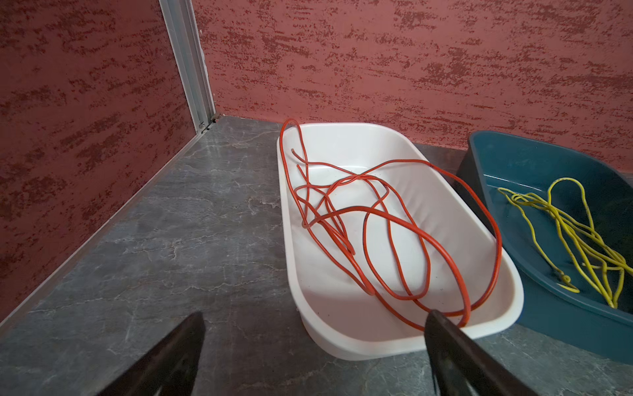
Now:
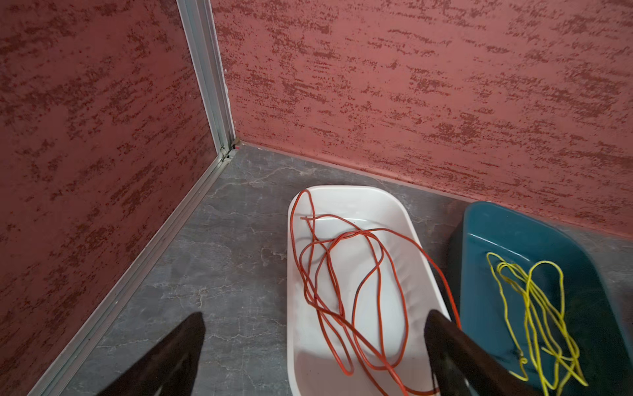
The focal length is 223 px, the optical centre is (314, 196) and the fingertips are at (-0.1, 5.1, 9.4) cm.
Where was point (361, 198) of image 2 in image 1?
[358, 136]
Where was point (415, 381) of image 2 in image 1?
[447, 307]
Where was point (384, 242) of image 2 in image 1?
[387, 180]
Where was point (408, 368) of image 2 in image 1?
[437, 299]
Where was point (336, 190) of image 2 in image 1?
[329, 127]
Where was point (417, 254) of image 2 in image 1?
[429, 172]
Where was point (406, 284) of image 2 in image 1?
[419, 215]
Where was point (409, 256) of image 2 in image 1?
[419, 181]
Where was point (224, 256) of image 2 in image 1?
[203, 208]
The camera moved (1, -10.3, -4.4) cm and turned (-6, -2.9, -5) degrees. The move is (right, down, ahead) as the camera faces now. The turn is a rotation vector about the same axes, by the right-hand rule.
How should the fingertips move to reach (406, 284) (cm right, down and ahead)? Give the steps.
Same point in image 1: (419, 215)
Lens distortion: small
Corrected for the turn = (419, 215) rotated by (6, 2.9, 5) degrees = (431, 202)
Disparity in y = 202 − 284 = -82 px
Pixels from centre = 202 − 196 = 6 px
Depth = (focal length × move down − pixels from centre × move ahead) / disparity = (223 × (-10.3) − 6 × (-4.4)) / (-82) = (-2296.9 − (-26.4)) / (-82) = -2270.5 / (-82) = 27.7 cm
Right of the camera ≈ 11.4 cm
Down from the camera ≈ 10.3 cm
Offset = (right, down, depth) − fingertips = (11.4, 10.3, 27.7) − (-0.1, 5.1, 9.4) = (11.5, 5.2, 18.3) cm
Would closing now pinch that exact spot? no
